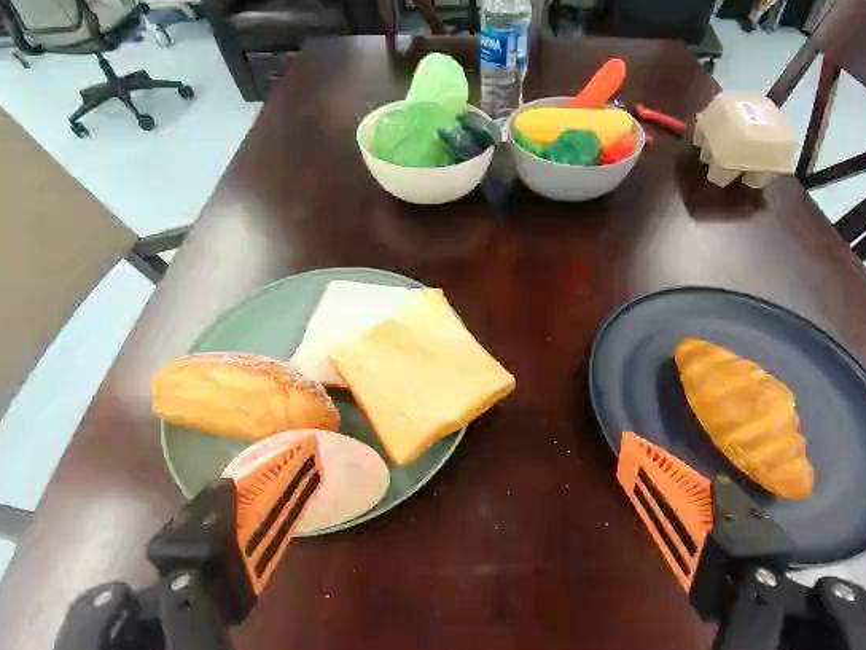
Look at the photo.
the golden croissant ↔ the green plate at (225, 327) distance (cm) = 44.8
Distance (the dark blue plate at (629, 360), the bread roll) (cm) = 32.0
which nearer the green plate at (225, 327) vs the golden croissant = golden croissant
the egg carton vs the bread roll farther = egg carton
